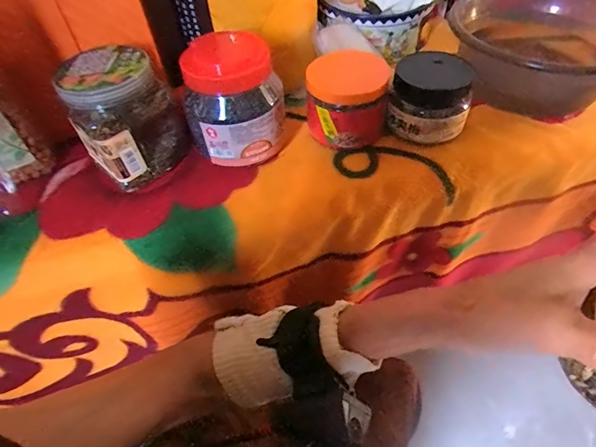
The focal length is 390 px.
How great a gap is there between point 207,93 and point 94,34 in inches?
8.65

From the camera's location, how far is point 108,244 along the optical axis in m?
0.412

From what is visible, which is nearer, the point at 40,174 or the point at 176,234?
the point at 176,234

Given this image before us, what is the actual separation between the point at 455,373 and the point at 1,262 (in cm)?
113.0

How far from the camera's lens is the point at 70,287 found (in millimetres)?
419

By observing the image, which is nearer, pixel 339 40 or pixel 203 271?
pixel 203 271

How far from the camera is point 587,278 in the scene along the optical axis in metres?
0.214

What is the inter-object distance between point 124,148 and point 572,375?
0.428 meters

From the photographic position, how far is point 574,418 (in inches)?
39.73

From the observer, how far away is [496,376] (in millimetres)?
1122

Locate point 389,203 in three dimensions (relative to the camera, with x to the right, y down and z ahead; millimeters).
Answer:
(110, -24, 466)

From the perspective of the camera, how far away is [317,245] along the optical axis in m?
0.484

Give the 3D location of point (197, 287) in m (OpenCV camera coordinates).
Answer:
(-0.123, 0.079, 0.477)

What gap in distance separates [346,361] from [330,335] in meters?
0.021

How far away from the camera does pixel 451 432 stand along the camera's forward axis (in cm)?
101.9

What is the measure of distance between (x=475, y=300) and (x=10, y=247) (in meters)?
0.465

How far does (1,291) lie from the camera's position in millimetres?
401

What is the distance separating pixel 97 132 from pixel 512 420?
1.179 meters

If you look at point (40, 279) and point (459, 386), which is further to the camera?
point (459, 386)

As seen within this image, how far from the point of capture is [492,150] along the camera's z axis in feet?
1.594

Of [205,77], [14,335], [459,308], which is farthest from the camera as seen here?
[14,335]

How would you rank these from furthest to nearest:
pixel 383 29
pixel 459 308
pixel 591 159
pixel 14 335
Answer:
pixel 383 29
pixel 591 159
pixel 14 335
pixel 459 308

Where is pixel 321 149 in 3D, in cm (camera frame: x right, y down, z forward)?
(2.9, -9.5, 49.3)
